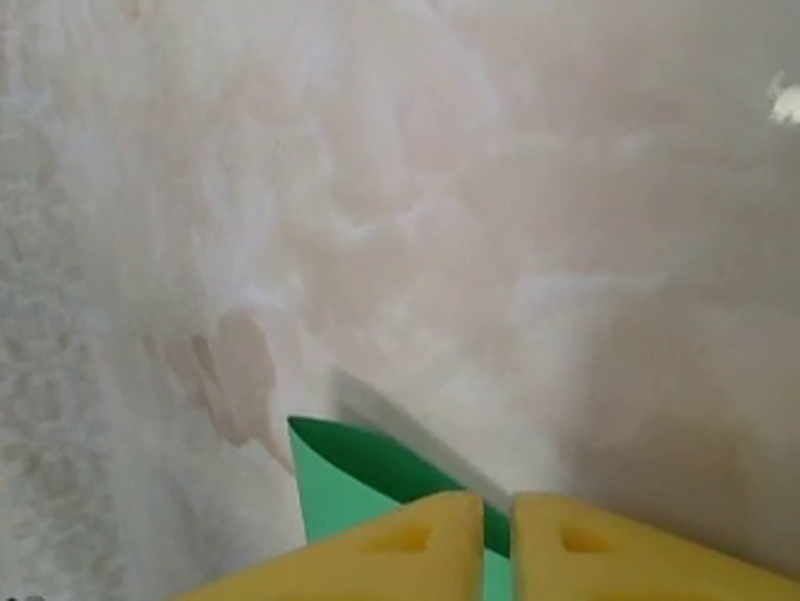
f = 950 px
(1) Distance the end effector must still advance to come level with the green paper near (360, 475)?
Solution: about 2.8 cm
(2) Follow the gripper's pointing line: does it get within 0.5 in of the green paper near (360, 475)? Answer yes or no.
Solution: no
